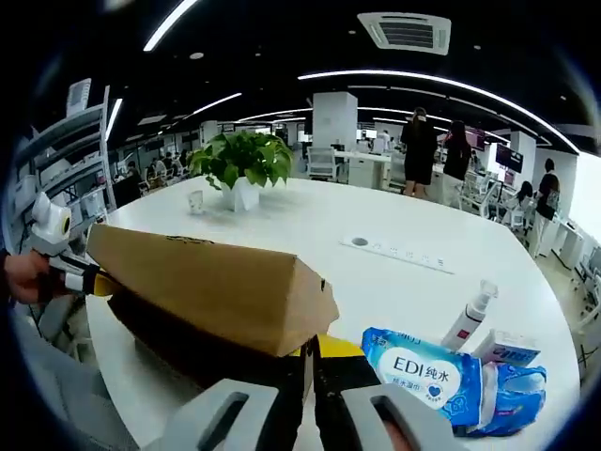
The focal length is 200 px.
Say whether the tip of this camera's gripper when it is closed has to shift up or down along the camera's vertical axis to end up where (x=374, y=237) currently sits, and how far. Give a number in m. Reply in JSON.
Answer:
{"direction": "up", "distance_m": 0.065}

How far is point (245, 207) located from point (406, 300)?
608 millimetres

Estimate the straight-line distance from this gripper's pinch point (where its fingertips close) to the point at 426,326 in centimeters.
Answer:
23.0

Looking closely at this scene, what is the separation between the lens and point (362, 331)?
0.261 metres

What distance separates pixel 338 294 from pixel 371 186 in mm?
3013

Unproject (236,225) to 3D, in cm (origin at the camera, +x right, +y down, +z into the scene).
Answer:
(-22.7, -4.9, 58.6)

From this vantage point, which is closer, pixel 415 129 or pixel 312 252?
pixel 312 252

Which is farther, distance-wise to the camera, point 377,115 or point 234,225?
point 377,115

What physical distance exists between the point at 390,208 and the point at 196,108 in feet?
20.378

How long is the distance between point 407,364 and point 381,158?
10.916 ft

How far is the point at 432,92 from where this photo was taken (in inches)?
124.58

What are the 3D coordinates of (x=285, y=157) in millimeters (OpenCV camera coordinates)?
(-83, -296, 656)

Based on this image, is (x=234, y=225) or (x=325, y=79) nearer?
(x=234, y=225)

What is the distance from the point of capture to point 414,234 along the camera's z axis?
21.10 inches

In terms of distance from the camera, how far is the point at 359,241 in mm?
498

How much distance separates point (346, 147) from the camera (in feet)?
16.270

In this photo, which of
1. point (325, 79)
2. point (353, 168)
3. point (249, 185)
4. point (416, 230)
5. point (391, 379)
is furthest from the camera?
point (325, 79)

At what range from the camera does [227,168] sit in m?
0.526

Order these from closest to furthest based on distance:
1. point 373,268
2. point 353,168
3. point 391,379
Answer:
point 391,379 < point 373,268 < point 353,168

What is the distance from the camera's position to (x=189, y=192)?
1047 mm

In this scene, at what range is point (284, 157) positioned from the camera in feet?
2.131

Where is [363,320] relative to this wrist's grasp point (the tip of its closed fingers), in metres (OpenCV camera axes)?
(0.072, 0.067, 0.152)

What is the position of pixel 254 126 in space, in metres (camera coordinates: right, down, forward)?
(-1.713, -3.600, 5.327)

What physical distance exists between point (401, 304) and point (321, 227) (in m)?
0.326

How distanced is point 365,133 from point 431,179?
3.907 m

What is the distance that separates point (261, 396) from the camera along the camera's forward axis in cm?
5.1

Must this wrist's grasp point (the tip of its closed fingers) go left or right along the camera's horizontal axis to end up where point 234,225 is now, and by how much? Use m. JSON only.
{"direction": "left", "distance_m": 0.245}
